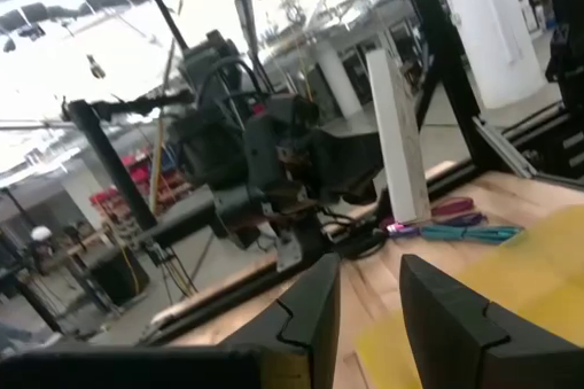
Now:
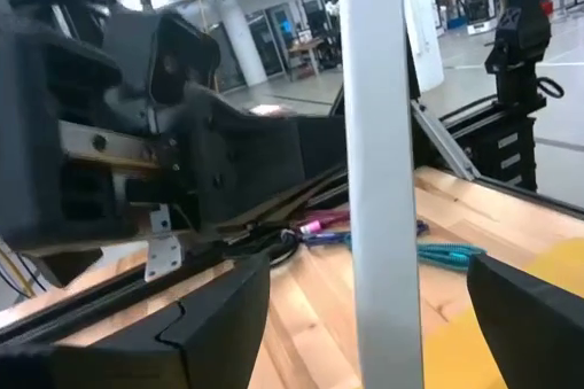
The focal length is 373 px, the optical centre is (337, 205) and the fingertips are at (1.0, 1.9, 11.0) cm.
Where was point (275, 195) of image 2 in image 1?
[356, 174]
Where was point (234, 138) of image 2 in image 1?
[334, 148]
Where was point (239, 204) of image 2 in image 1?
[339, 178]
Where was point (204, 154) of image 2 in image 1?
[321, 157]
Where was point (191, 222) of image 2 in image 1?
[315, 194]
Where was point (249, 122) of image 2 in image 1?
[342, 140]
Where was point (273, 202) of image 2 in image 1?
[355, 178]
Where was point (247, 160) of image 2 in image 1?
[341, 158]
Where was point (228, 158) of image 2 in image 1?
[332, 159]
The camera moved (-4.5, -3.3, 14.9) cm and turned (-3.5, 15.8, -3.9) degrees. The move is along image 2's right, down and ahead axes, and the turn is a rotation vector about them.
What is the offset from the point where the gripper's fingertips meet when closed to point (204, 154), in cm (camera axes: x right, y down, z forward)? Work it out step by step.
Same point in image 1: (321, 157)
Lens distortion: too large to triangulate
Estimated depth ~ 14.6 cm
Right of the camera = (x - centre x) * depth / focal length = (204 - 337) * 14.6 / 373 = -5.2 cm
Down from the camera = (y - centre y) * depth / focal length = (154 - 205) * 14.6 / 373 = -2.0 cm
Offset = (right, down, depth) - fingertips = (-5.2, -2.0, 14.6) - (1.0, 1.9, 11.0) = (-6.2, -3.9, 3.6) cm
Is that point where the fingertips would close? no
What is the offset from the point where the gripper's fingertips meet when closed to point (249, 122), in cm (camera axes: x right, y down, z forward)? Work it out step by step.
Same point in image 1: (342, 140)
Lens distortion: too large to triangulate
Estimated depth ~ 15.6 cm
Right of the camera = (x - centre x) * depth / focal length = (249 - 337) * 15.6 / 373 = -3.7 cm
Down from the camera = (y - centre y) * depth / focal length = (122 - 205) * 15.6 / 373 = -3.5 cm
Offset = (right, down, depth) - fingertips = (-3.7, -3.5, 15.6) - (1.0, 1.9, 11.0) = (-4.7, -5.4, 4.6) cm
Is that point where the fingertips would close? no
